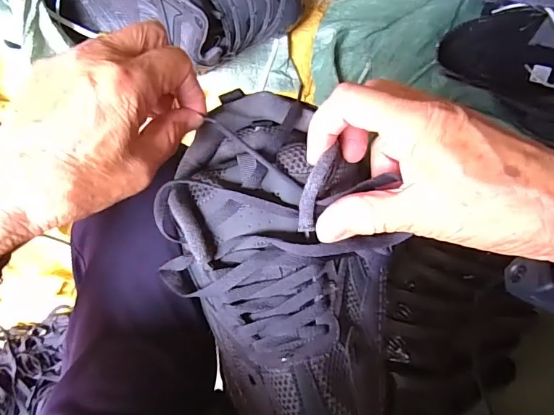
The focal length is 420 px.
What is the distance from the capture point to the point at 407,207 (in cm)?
22.3

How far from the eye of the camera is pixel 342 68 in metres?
0.759

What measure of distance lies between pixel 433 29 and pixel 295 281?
678 mm

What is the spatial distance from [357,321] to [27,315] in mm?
661

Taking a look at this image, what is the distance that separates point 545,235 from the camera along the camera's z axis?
19.6cm

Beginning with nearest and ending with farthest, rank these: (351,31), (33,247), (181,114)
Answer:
(181,114) → (33,247) → (351,31)

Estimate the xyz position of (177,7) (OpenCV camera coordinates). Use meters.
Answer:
(-0.144, -0.287, 0.574)

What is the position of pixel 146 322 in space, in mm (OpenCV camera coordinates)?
(-95, 83, 304)

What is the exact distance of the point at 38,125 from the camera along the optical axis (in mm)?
186

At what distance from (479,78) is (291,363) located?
2.101 ft

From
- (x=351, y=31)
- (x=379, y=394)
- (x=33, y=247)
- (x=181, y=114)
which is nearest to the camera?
(x=181, y=114)

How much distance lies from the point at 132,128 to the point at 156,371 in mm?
194

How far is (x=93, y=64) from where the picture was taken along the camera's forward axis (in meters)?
0.191

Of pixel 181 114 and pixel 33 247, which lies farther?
pixel 33 247

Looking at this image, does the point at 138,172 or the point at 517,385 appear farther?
the point at 517,385

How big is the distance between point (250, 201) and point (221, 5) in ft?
1.594

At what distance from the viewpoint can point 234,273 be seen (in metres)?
0.252

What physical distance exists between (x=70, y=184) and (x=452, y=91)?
766 millimetres

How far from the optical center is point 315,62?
2.517 feet

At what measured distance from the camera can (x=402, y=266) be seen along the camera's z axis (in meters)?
0.717

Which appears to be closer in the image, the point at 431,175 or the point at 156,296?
the point at 431,175

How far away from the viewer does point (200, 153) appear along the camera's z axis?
29.9 cm

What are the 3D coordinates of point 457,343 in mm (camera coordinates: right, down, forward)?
(263, 199, 682)
